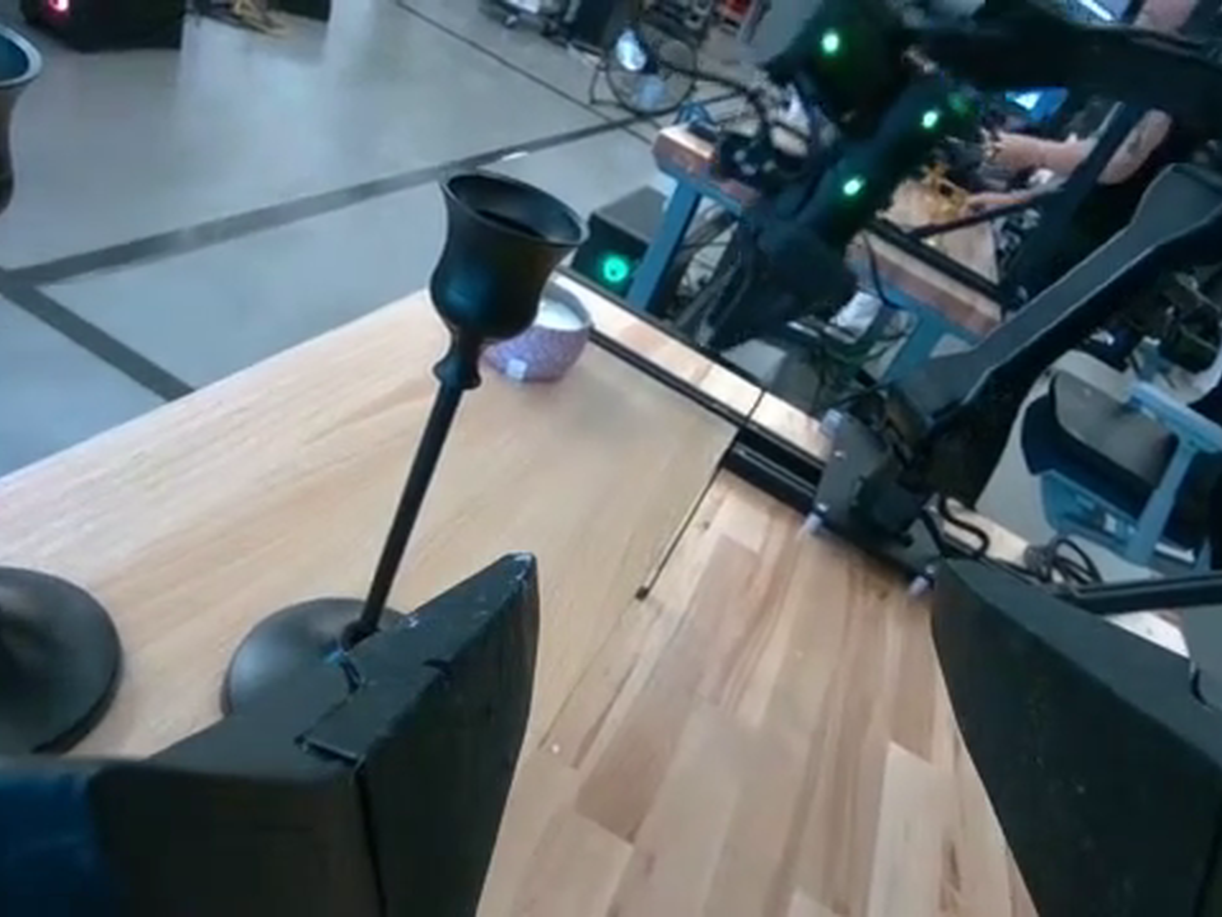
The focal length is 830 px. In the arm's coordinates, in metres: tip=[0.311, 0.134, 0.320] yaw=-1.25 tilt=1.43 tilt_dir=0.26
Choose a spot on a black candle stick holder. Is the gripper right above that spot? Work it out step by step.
Black candle stick holder: at (515, 230)
Going straight down, the gripper lands: below the image
Error right in the image: about -0.049 m
Error up in the image: about 0.081 m
Image right, in the arm's axes = (cos(yaw), sin(yaw)) = (cos(-1.25), sin(-1.25)) = (0.315, -0.949)
Image up, in the arm's axes = (-sin(yaw), cos(yaw)) = (0.949, 0.315)
Move = error right * image right + error up * image up = -0.049 * (0.315, -0.949) + 0.081 * (0.949, 0.315) = (0.061, 0.072) m
New position = tip + move = (0.311, 0.134) + (0.061, 0.072) = (0.372, 0.206) m
Length of the move = sqrt(0.061^2 + 0.072^2) = 0.094 m
Lined up (within 0.02 m)? 0.094 >= 0.02, so no
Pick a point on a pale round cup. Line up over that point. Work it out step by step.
Pale round cup: at (533, 357)
Going straight down, the gripper lands: below the image
Error right in the image: about -0.040 m
Error up in the image: about 0.322 m
Image right, in the arm's axes = (cos(yaw), sin(yaw)) = (cos(-1.25), sin(-1.25)) = (0.315, -0.949)
Image up, in the arm's axes = (-sin(yaw), cos(yaw)) = (0.949, 0.315)
Move = error right * image right + error up * image up = -0.040 * (0.315, -0.949) + 0.322 * (0.949, 0.315) = (0.293, 0.139) m
New position = tip + move = (0.311, 0.134) + (0.293, 0.139) = (0.604, 0.273) m
Length of the move = sqrt(0.293^2 + 0.139^2) = 0.324 m
Lined up before moving (within 0.02 m)? 0.324 >= 0.02, so no
